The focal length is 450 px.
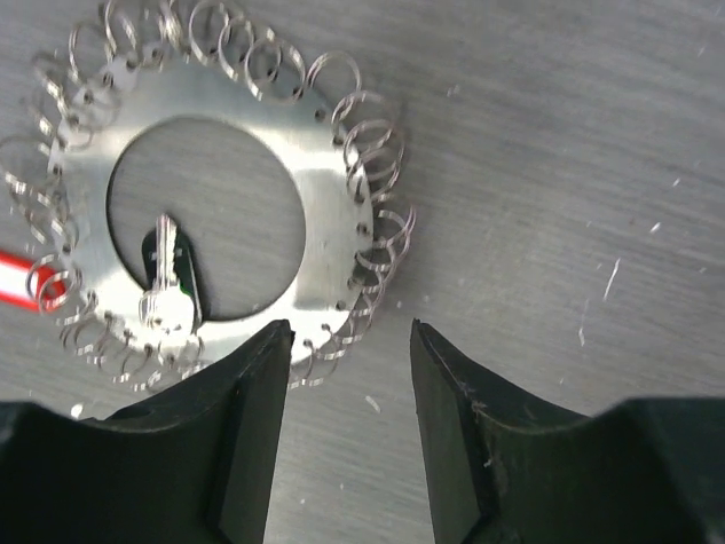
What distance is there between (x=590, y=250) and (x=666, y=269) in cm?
3.1

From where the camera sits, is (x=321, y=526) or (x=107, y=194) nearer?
(x=107, y=194)

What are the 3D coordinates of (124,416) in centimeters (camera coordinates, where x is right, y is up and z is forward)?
(-3.9, -2.4, 7.2)

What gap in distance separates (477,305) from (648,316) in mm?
70

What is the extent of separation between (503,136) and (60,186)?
0.598 feet

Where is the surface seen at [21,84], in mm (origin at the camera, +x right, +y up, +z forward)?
(-137, 75, 177)

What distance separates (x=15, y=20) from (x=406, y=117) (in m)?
0.15

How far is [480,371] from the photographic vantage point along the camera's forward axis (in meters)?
0.10

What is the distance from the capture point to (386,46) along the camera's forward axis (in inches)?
6.39

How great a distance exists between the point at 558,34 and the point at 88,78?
177 millimetres

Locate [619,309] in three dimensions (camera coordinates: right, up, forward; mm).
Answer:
(105, -15, 184)

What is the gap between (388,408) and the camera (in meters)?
0.21

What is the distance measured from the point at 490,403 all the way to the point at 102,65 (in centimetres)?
18.6

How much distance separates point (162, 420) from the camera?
6.8 cm

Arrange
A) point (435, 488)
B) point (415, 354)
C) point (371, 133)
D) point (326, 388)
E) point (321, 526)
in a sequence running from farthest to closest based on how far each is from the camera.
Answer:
point (321, 526)
point (326, 388)
point (371, 133)
point (415, 354)
point (435, 488)

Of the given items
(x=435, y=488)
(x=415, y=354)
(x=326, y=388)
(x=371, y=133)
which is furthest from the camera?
(x=326, y=388)

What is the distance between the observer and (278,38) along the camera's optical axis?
0.539 feet

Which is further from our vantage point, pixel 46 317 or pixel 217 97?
pixel 46 317

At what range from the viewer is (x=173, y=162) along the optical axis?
18.2cm

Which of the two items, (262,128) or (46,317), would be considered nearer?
(262,128)

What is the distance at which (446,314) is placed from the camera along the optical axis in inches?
7.51

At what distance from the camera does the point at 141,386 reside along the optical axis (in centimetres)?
21.5

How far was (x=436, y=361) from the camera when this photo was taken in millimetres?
106
